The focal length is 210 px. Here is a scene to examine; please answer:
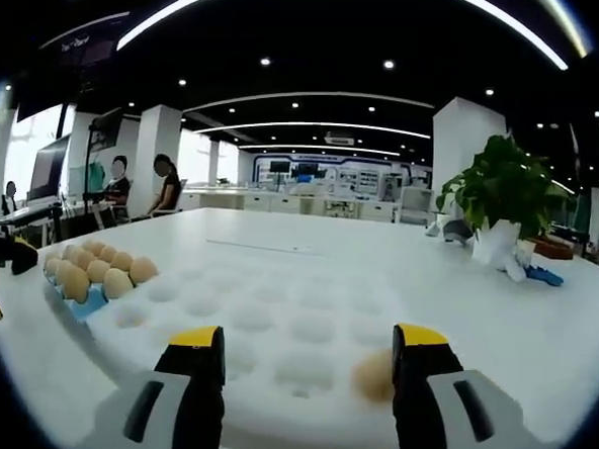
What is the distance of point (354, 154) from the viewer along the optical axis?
570.1 cm

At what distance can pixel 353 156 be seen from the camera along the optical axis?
18.795 ft

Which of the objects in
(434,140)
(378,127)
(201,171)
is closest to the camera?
(434,140)

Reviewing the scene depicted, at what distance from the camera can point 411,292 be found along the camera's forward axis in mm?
291

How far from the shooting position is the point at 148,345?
113mm

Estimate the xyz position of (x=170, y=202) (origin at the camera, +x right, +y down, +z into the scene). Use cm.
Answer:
(-137.2, -23.6, 196.8)

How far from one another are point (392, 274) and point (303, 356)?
0.289 m

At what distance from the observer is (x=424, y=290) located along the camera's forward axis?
0.296 m

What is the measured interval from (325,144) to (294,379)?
6.120m

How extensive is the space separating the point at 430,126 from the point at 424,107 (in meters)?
1.026

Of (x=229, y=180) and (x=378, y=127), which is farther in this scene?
(x=229, y=180)

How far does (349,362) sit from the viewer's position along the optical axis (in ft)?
0.409

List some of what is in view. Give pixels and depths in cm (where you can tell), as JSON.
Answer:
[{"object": "large white dimpled tray", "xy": [284, 311], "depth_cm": 19.1}, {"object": "potted plant", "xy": [497, 194]}]

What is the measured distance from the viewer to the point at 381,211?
258.1cm

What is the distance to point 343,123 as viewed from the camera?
4.865 meters

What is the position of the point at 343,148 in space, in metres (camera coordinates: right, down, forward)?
(1.226, -2.163, 5.674)

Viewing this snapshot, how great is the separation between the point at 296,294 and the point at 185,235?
47.5 cm

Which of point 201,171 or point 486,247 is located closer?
point 486,247
